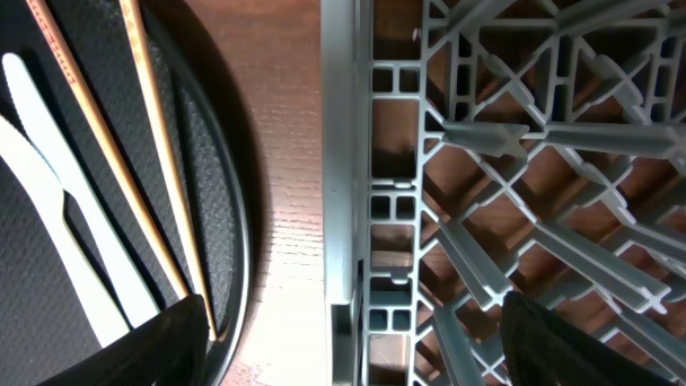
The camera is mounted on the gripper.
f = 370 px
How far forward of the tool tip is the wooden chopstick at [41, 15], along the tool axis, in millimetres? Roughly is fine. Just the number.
143
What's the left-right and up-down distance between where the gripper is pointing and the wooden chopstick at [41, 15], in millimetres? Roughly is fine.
167 left, 76 up
